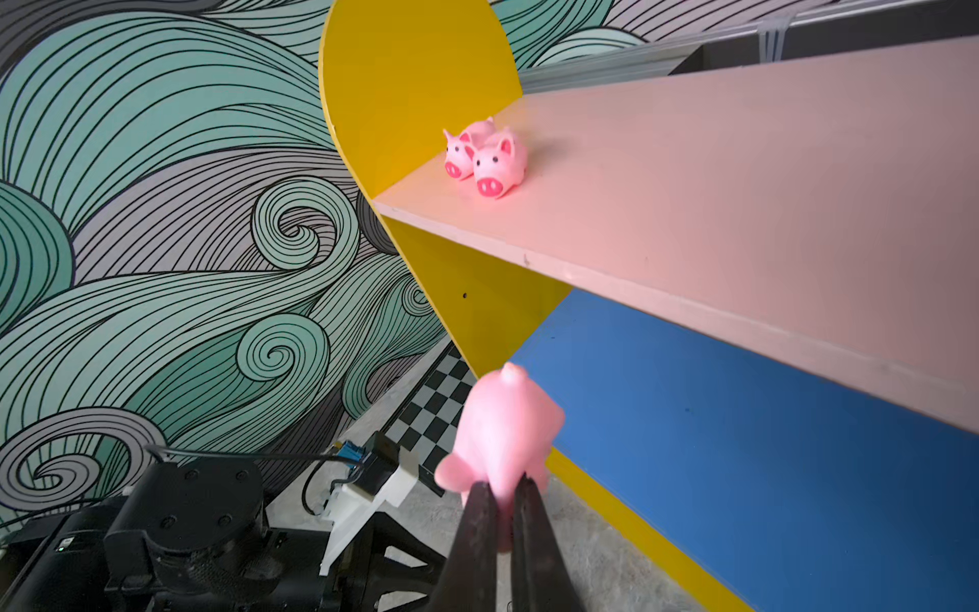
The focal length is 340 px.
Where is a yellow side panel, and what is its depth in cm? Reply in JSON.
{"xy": [414, 80], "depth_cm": 29.0}
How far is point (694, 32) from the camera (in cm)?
36.5
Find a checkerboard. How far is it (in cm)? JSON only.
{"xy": [434, 414], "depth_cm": 59.1}
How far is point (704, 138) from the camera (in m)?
0.17
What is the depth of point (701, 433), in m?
0.32
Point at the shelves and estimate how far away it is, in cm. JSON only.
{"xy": [493, 307], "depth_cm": 43.1}
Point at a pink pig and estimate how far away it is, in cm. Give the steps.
Location: (503, 424)
Opposite edges: (456, 434), (549, 474)
Size in pixels = √((549 − 456)² + (474 − 434)²) = 101 px
Physical size ≈ 2.9 cm
Depth = focal length × physical size / size in pixels = 340 × 2.9 / 101 = 9.8 cm
